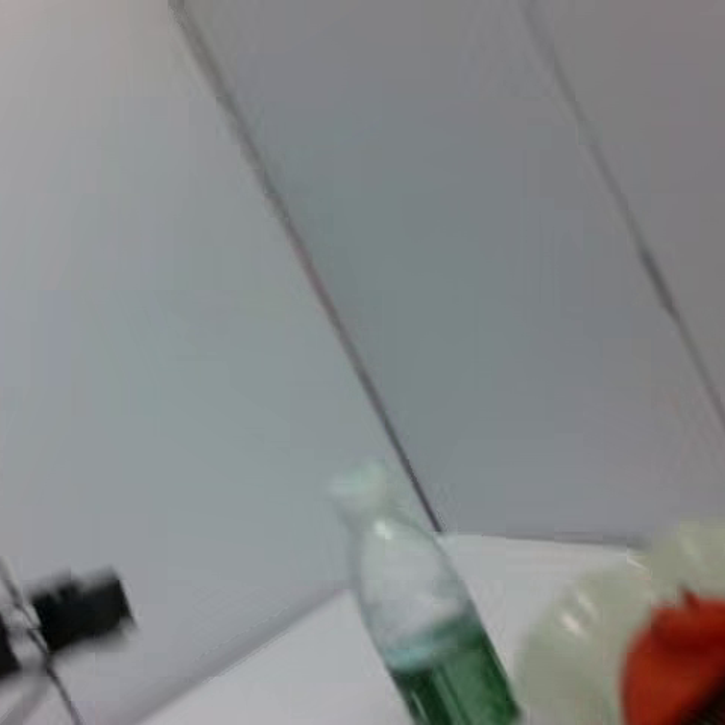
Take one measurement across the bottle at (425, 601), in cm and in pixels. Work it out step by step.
Physical size ≈ 5.7 cm
Opposite edges: (368, 627), (463, 584)
Size in pixels = √((463 − 368)² + (627 − 584)²) = 104 px
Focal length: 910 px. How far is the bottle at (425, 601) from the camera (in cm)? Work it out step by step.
Depth = focal length × physical size ÷ size in pixels = 910 × 5.7 ÷ 104 = 49.9 cm
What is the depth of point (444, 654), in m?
0.486
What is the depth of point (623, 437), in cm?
68.3
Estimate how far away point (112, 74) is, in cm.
89.9
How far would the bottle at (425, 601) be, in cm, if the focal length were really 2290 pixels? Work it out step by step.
Depth = focal length × physical size ÷ size in pixels = 2290 × 5.7 ÷ 104 = 125.5 cm
